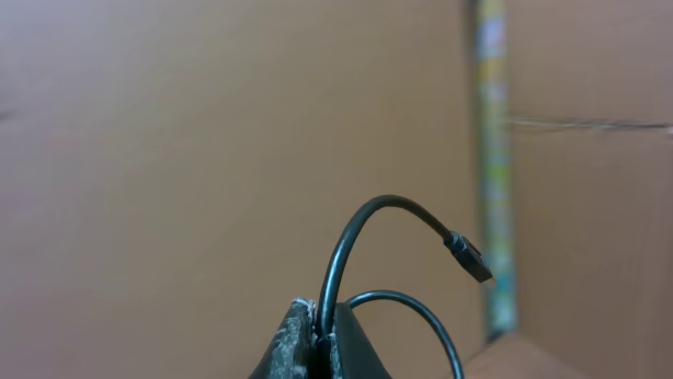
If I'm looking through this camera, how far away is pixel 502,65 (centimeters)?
51.1 centimeters

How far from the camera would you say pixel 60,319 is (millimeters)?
339 millimeters

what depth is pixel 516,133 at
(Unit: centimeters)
53.4 centimeters

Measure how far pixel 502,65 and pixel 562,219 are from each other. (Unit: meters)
0.244 meters

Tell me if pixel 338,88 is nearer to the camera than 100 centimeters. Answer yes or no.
yes

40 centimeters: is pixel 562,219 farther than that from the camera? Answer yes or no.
yes

